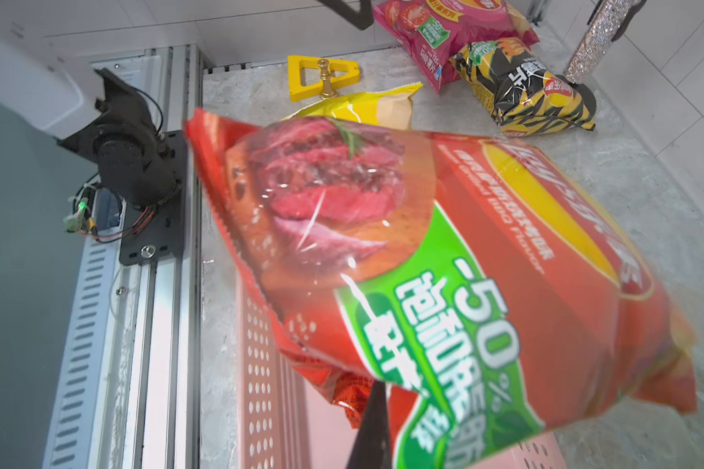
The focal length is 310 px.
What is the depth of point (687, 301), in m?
0.40
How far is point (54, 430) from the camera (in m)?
0.31
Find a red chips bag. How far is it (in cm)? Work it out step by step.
Position in the image: (445, 14)
Opposite edges: (405, 49), (503, 0)
Span in the image = √((503 - 405)² + (49 - 0)²) = 110 px
Real span ≈ 18.8 cm
Distance from the camera = focal length · real span / span in the image = 310 · 18.8 / 110 = 53.0 cm
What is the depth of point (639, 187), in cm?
48.9
